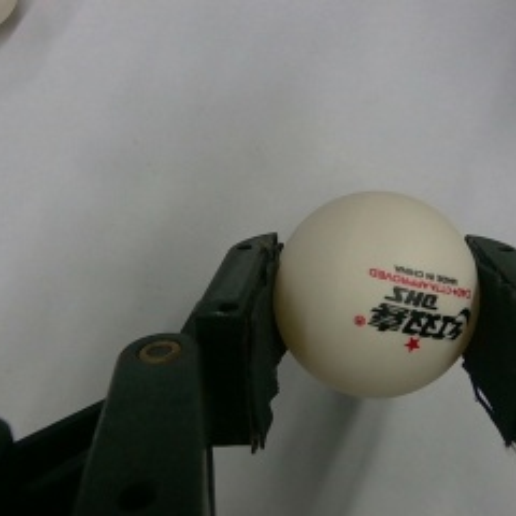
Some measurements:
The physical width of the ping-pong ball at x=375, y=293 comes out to 3 cm.
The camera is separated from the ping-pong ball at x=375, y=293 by 7 cm.
